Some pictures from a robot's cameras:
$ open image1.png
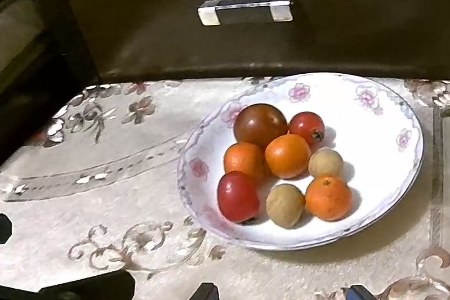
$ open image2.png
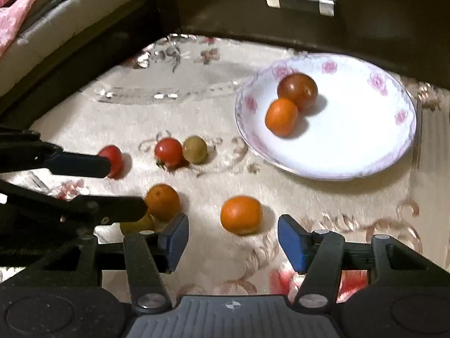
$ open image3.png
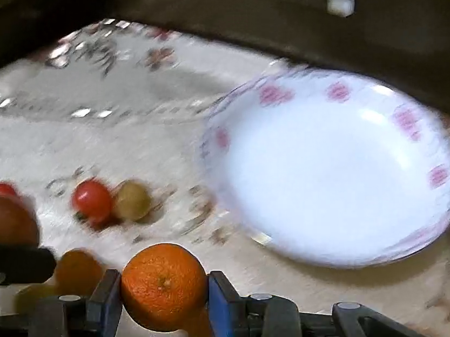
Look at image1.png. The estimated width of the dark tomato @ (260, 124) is 40 mm.
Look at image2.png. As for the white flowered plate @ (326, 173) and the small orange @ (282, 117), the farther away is the small orange.
